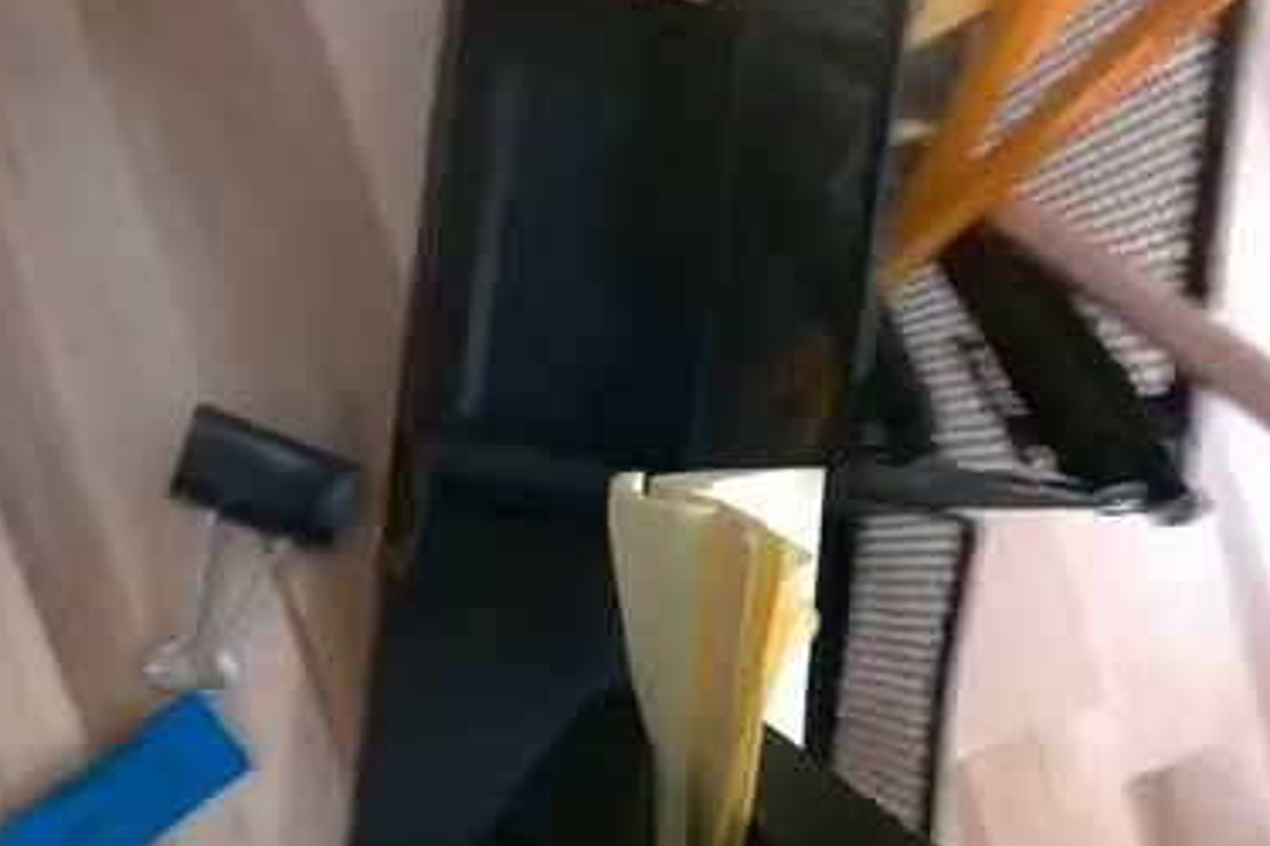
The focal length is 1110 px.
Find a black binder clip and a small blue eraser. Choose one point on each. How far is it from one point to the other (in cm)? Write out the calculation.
Black binder clip: at (273, 487), depth ≈ 20.9 cm
Small blue eraser: at (69, 840), depth ≈ 20.5 cm
Offset in the image plane ≈ 7.6 cm
Depth offset = 20.9 − 20.5 = 0.4 cm
Distance = √(offset in the image plane² + depth offset²) = √(7.6² + 0.4²) = 7.6 cm
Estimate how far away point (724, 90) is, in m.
0.231
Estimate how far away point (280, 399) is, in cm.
21.8
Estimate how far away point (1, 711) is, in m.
0.207
